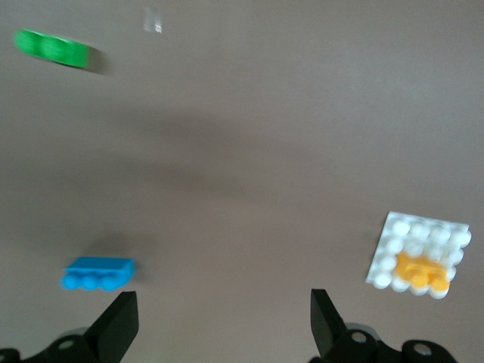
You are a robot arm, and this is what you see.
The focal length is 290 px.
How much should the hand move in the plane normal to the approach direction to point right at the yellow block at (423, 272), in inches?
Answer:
right by 11.4 in and down by 4.0 in
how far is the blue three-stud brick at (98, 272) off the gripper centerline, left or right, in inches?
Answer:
left by 9.1 in
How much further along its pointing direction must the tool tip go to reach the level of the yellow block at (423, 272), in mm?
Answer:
around 283 mm
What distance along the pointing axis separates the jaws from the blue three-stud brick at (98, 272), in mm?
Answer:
around 309 mm
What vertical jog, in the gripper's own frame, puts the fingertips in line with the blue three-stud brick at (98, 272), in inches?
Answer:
down by 4.4 in
